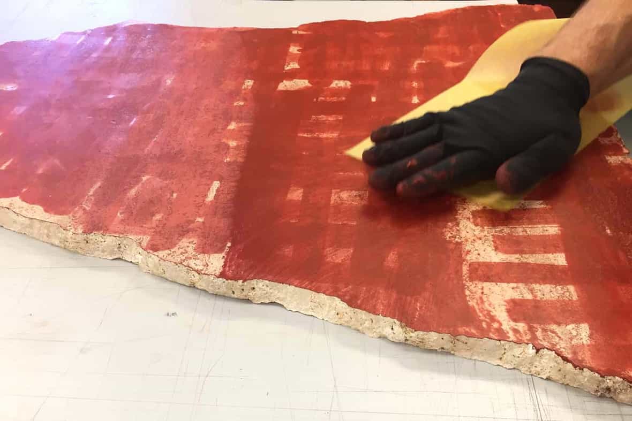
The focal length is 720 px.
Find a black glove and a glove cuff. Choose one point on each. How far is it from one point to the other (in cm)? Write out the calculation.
Black glove: at (487, 135), depth ≈ 63.7 cm
Glove cuff: at (559, 78), depth ≈ 67.8 cm
Gap across the image ≈ 9.8 cm
Depth gap = 67.8 − 63.7 = 4.1 cm
Distance = √(gap across the image² + depth gap²) = √(9.8² + 4.1²) = 10.6 cm
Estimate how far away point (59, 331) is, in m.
0.620
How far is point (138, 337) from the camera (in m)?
0.610
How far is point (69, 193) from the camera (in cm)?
68.5
